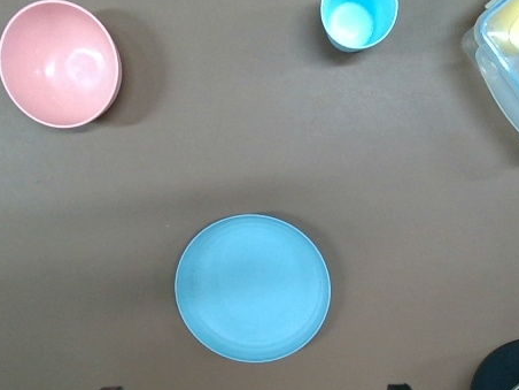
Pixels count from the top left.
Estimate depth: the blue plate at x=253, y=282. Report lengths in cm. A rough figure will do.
Estimated at 60 cm.
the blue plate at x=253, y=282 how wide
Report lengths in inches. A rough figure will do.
8 in or so.
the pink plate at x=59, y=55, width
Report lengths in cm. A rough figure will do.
Something like 14 cm.
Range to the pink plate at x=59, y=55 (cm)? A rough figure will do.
Close to 54 cm.
